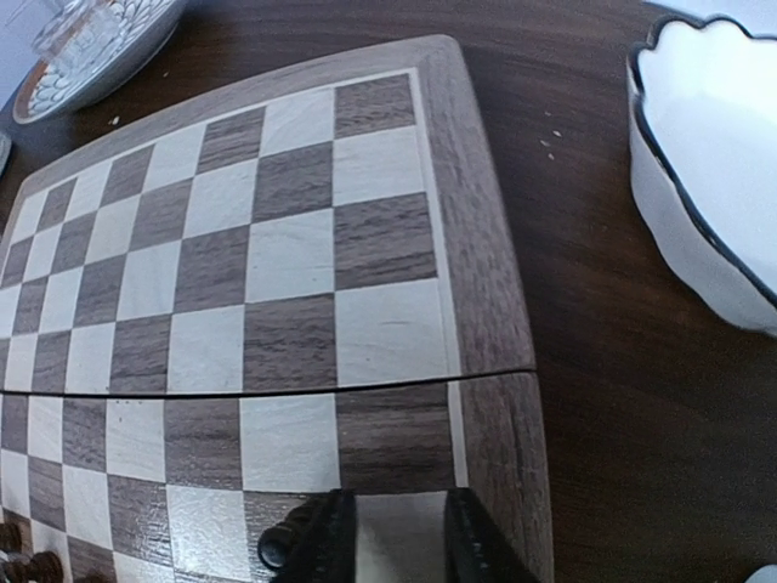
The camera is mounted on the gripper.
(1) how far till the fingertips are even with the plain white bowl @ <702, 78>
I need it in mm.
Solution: roughly 95 millimetres
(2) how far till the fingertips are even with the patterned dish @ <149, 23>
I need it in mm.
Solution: roughly 190 millimetres
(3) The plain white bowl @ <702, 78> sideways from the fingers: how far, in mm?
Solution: right 135 millimetres
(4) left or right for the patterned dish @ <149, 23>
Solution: left
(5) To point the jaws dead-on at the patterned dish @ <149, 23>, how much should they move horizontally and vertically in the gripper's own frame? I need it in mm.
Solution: left 164 millimetres, up 167 millimetres
